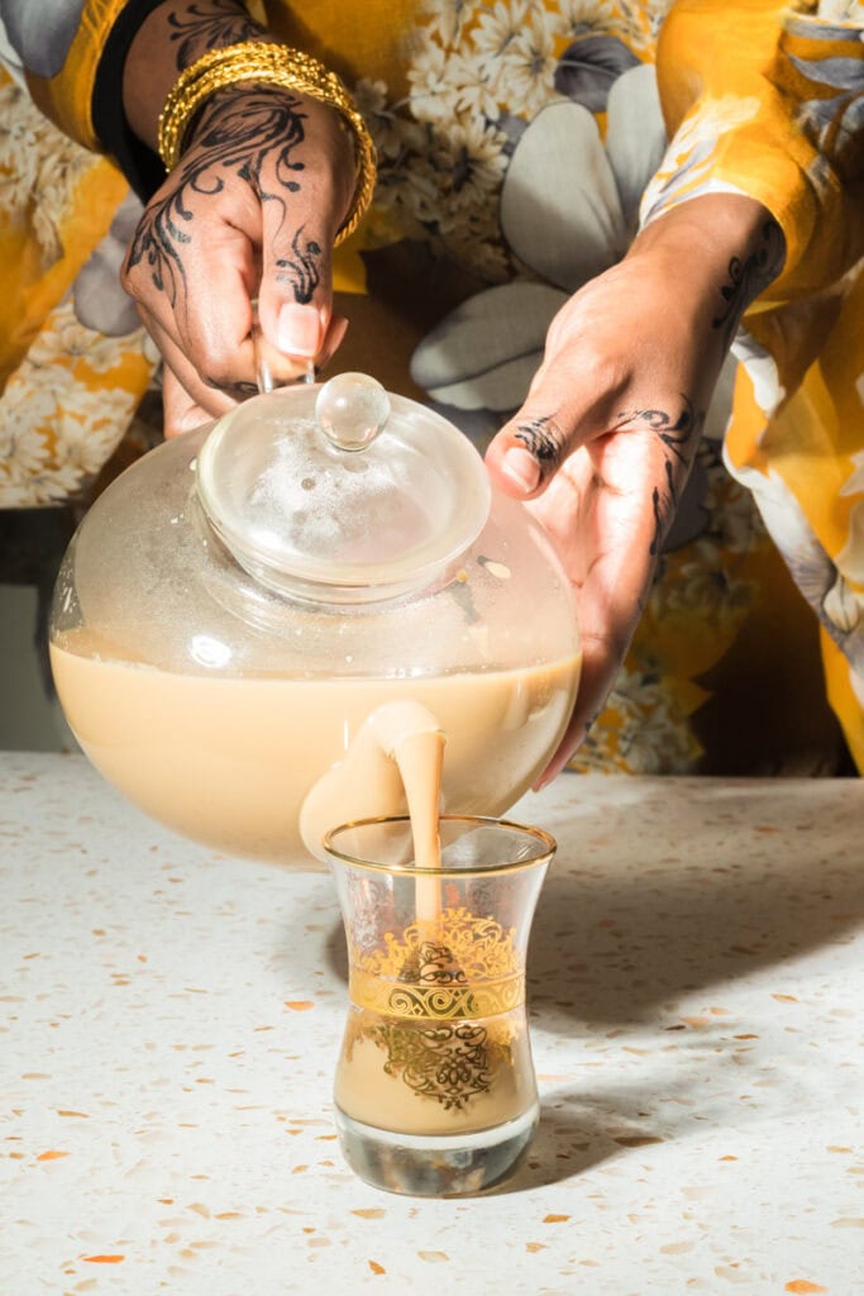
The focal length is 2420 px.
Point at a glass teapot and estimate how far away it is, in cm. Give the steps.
Location: (311, 624)
Edges: (51, 651), (572, 596)
Size in the image = sqrt((572 - 51)^2 + (651 - 596)^2) = 524 px
Real size: about 15.2 cm
Distance = focal length * real size / size in the image = 2420 * 15.2 / 524 = 70.2 cm
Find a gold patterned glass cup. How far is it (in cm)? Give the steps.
Location: (435, 1003)
Edges: (433, 1194), (443, 815)
Size in the image = sqrt((443 - 433)^2 + (1194 - 815)^2) = 379 px
Real size: about 10.2 cm
Distance = focal length * real size / size in the image = 2420 * 10.2 / 379 = 65.1 cm
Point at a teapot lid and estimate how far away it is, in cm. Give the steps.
Location: (342, 490)
Edges: (197, 472), (487, 505)
Size in the image = sqrt((487 - 197)^2 + (505 - 472)^2) = 292 px
Real size: about 8.4 cm
Distance = focal length * real size / size in the image = 2420 * 8.4 / 292 = 69.6 cm
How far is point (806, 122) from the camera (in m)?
1.037
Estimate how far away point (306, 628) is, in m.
0.694
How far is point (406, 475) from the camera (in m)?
0.698
